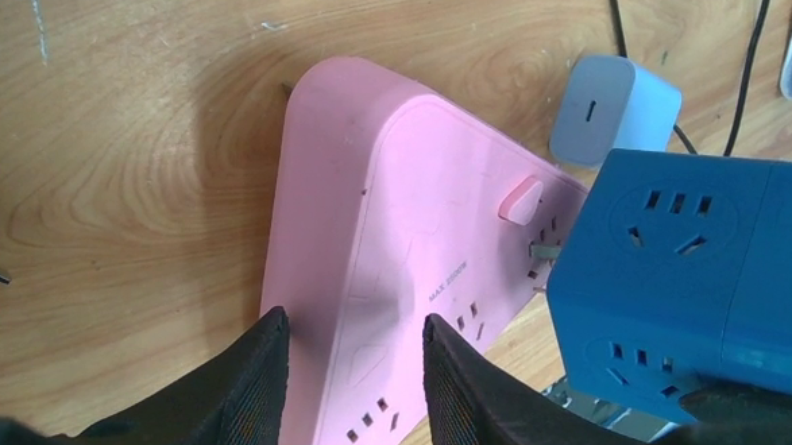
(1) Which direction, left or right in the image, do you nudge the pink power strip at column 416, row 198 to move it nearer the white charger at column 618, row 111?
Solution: right
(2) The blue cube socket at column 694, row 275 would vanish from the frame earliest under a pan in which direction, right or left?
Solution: left
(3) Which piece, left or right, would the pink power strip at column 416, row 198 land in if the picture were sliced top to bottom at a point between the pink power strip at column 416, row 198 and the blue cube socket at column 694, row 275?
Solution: left
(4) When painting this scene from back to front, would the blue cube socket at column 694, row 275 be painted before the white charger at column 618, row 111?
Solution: no
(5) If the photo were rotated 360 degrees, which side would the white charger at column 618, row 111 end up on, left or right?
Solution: right
